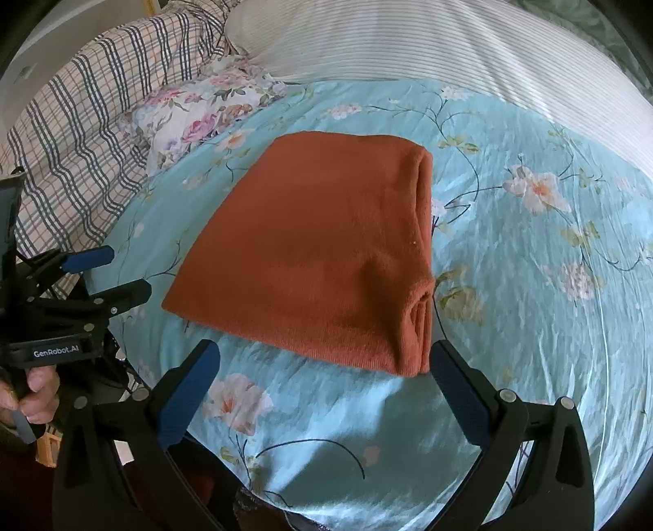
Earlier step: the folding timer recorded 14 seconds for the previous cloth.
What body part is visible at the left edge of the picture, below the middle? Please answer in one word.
Hand
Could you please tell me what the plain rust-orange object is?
It is a folded piece of fabric.
distance camera the spot at (x=318, y=245)
Give it in cm. Roughly is fine.
20 centimeters, roughly.
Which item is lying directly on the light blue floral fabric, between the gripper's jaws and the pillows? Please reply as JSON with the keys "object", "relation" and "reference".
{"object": "folded orange cloth", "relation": "on", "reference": "light blue floral fabric"}
Tell which is farther away: the spot at (x=407, y=408) or the spot at (x=345, y=255).
That's the spot at (x=345, y=255).
Which lies at the greater depth: the spot at (x=413, y=172) or the spot at (x=454, y=398)?
That would be the spot at (x=413, y=172).
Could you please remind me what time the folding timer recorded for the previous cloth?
The folding timer recorded 14 seconds for the previous cloth.
Give me the direct distance from the spot at (x=318, y=245) to the spot at (x=313, y=154). Give it in cm. Roughly is fine.
Best guess: 15 centimeters.
